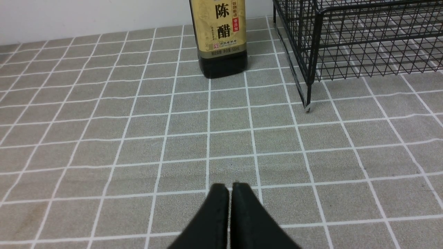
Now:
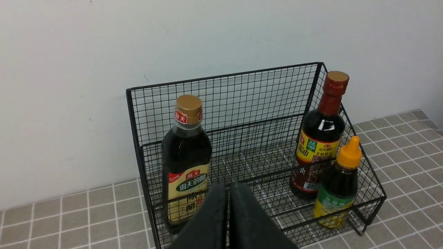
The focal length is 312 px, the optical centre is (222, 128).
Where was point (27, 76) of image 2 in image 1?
out of view
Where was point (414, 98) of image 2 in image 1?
out of view
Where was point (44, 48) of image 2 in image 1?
out of view
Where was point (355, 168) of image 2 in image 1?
out of view
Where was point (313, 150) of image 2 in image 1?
out of view
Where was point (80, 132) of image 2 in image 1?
out of view
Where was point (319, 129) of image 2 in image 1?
out of view
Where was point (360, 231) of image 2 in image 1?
out of view
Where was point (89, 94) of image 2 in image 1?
out of view
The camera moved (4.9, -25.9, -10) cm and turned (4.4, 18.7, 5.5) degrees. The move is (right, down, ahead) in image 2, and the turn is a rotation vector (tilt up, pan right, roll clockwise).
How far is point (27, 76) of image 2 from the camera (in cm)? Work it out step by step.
In image 1: out of view, so can't triangulate
Depth by eye ≈ 44.8 cm
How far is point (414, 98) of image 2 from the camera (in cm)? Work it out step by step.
In image 1: out of view, so can't triangulate
Depth by eye ≈ 87.6 cm
